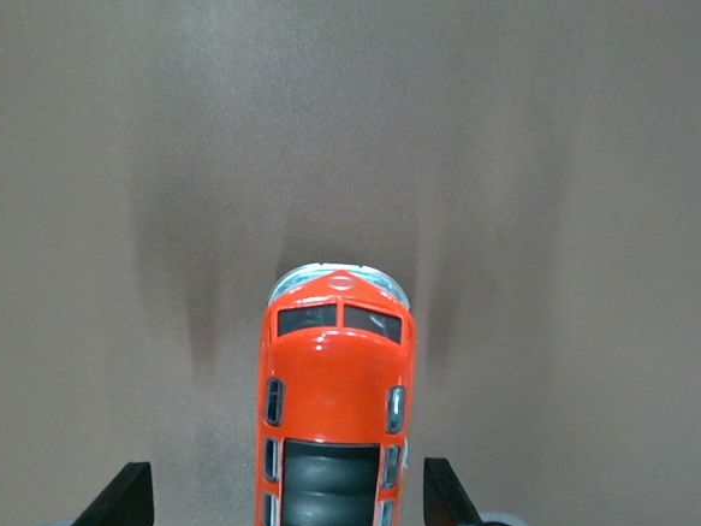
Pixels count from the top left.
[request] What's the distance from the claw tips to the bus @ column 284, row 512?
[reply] 32 mm.
